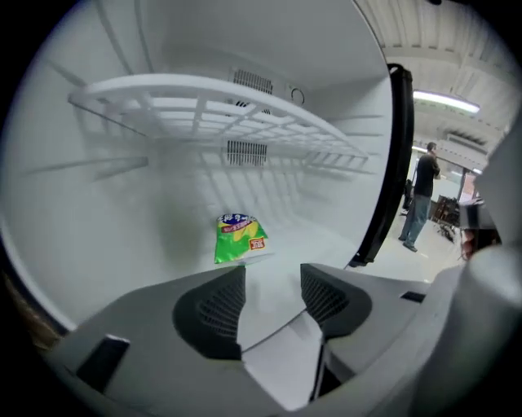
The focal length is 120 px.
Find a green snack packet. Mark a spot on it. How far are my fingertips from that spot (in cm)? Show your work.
Where the fingertips would meet: at (277, 262), depth ≈ 11.0 cm
Green snack packet: at (240, 238), depth ≈ 18.9 cm
Ahead = object depth − fingertip depth = 18.9 − 11.0 = 7.9 cm
Right of the fingertips ≈ -5.4 cm
Down from the fingertips ≈ -0.3 cm
Total distance = √(ahead² + right² + down²) = √(7.9² + (-5.4)² + (-0.3)²) = 9.6 cm
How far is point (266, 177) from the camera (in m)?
0.26
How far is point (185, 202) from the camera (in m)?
0.17
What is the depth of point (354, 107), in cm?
19.0
